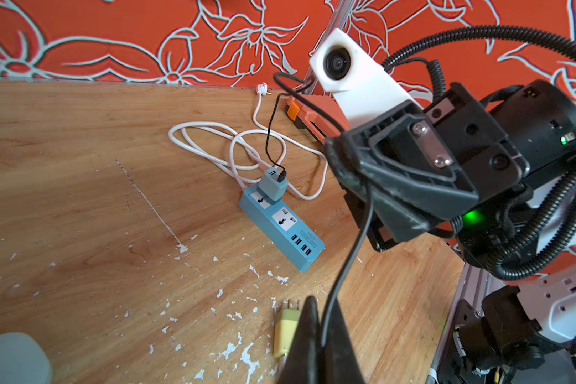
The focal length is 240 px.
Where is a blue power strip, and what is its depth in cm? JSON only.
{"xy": [271, 216], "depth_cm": 39.1}
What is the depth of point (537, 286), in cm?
32.7
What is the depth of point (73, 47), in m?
0.420
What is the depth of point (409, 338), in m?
0.390
